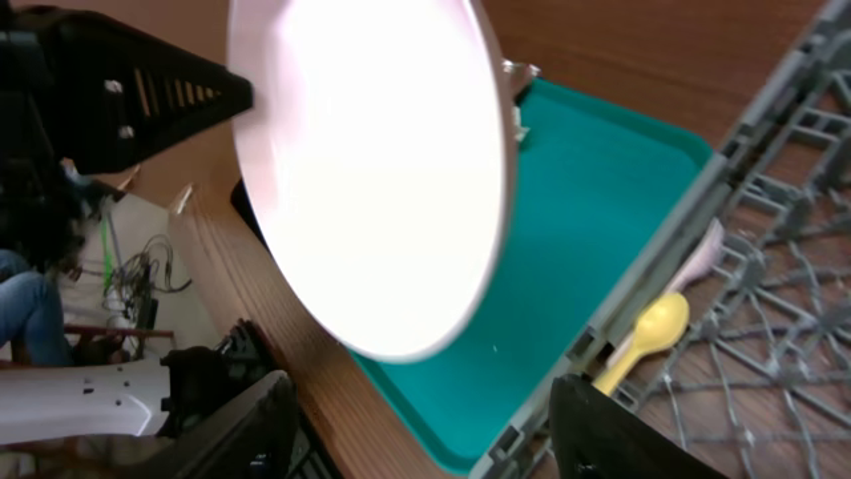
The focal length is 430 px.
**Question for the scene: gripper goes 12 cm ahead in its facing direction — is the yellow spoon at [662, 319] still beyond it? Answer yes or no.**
yes

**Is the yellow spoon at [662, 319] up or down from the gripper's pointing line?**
down

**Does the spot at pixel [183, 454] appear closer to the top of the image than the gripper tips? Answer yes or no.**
no

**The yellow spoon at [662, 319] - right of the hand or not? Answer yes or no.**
yes

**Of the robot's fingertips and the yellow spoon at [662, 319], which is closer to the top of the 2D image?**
the yellow spoon at [662, 319]

